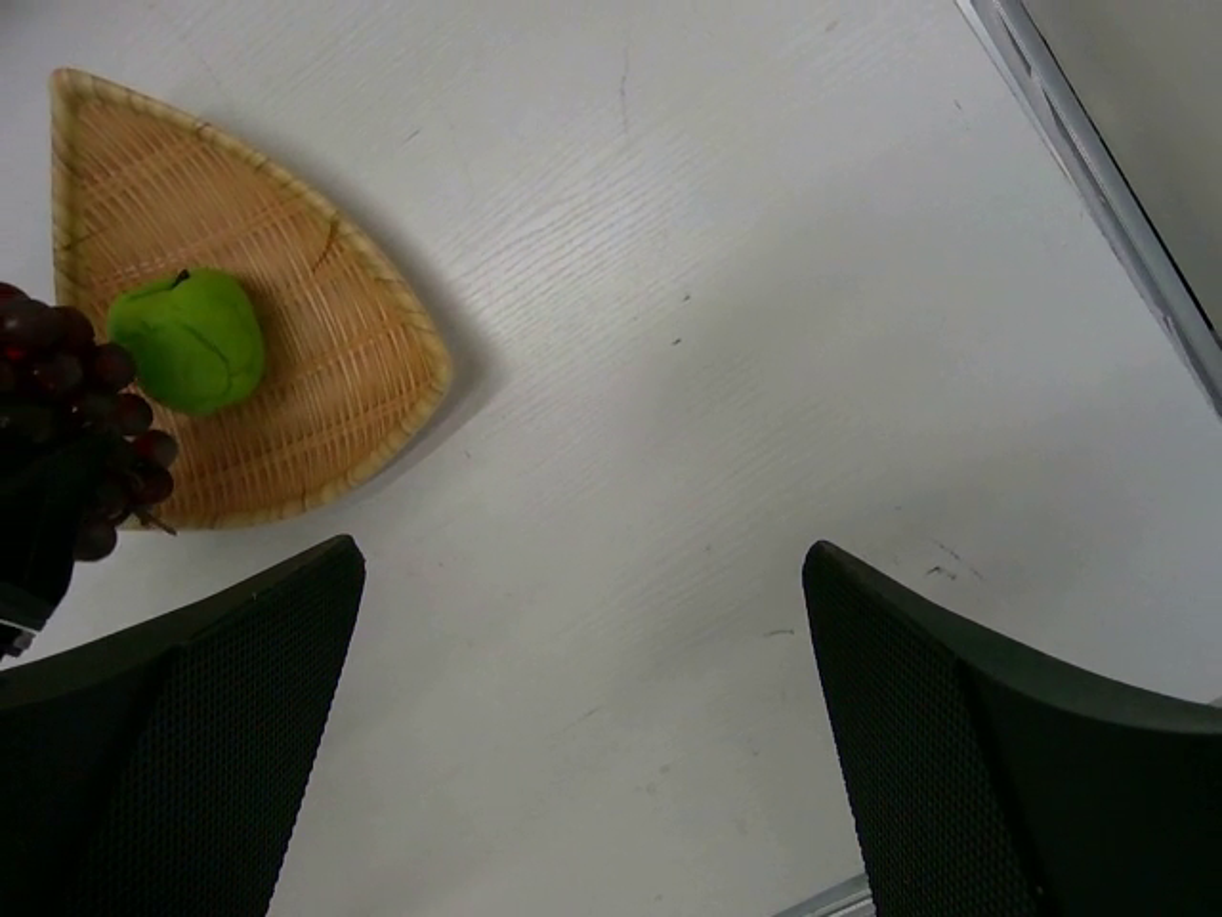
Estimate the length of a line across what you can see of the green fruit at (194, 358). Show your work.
Real size ≈ 6.3 cm
Edge pixels: (164, 281), (215, 409)
Apparent size = sqrt((215 - 164)^2 + (409 - 281)^2) = 138 px
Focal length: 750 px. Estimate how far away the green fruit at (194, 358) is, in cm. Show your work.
Distance = focal length * real size / apparent size = 750 * 6.3 / 138 = 34.2 cm
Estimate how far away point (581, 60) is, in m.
0.361
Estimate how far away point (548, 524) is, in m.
0.403
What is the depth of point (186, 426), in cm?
41.1
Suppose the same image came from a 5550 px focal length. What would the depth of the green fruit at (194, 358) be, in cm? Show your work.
Distance = focal length * real size / apparent size = 5550 * 6.3 / 138 = 253.4 cm
